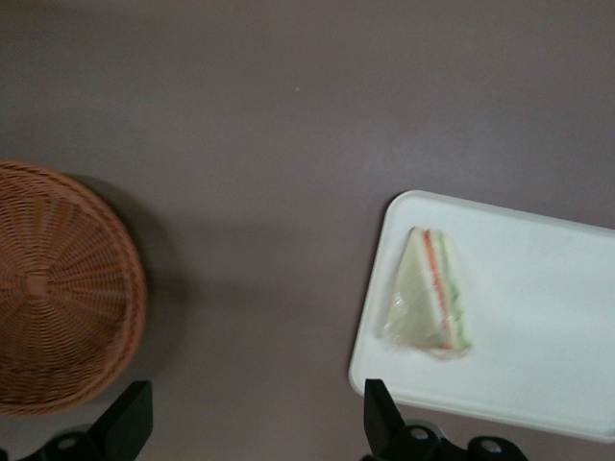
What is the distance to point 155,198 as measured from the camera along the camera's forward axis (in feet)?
1.484

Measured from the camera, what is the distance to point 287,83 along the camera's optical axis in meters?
0.440

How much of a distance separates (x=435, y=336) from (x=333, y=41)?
0.380 meters

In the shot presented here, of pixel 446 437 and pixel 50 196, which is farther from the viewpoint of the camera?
pixel 446 437

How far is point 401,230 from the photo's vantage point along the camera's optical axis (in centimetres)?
45.6

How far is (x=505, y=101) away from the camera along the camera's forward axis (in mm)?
442

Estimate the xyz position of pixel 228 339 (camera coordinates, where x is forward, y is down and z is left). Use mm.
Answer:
(471, 132, 104)

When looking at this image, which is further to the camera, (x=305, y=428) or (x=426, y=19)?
(x=305, y=428)

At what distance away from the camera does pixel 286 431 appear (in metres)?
0.483

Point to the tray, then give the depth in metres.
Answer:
[537,307], 0.468 metres

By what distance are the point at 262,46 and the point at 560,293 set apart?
0.475 m

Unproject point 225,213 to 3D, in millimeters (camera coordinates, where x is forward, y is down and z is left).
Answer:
(455, -27, 103)

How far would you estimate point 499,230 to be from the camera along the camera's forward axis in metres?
0.458

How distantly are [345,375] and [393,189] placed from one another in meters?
0.242

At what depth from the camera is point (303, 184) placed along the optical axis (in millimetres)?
452

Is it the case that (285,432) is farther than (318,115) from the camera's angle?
Yes

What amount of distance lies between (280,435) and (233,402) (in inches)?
2.93

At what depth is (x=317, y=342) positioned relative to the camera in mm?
471
